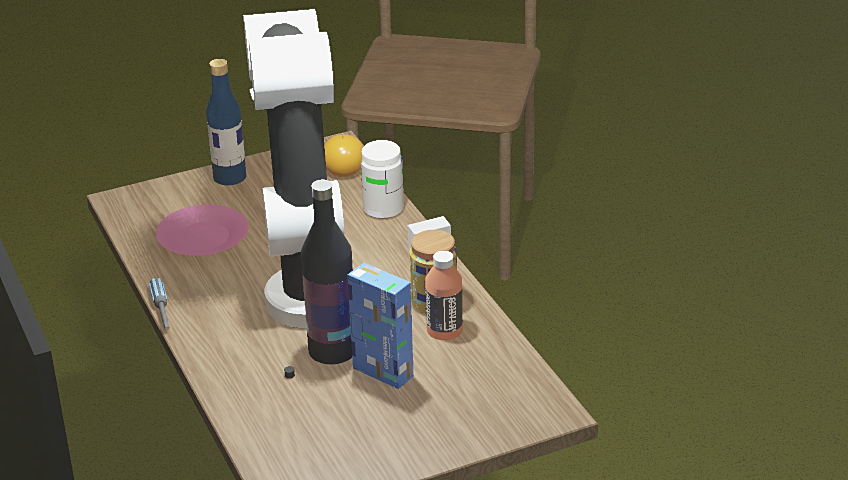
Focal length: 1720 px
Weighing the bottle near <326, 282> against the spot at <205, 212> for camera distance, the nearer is the bottle near <326, 282>.
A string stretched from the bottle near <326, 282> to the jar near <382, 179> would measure 0.41 meters.
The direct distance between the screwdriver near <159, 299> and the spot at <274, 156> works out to 0.33 meters.
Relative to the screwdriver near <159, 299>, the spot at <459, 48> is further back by 1.67 meters.
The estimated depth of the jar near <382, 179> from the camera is 2.93 meters.
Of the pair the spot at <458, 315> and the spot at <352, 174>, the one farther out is the spot at <352, 174>.
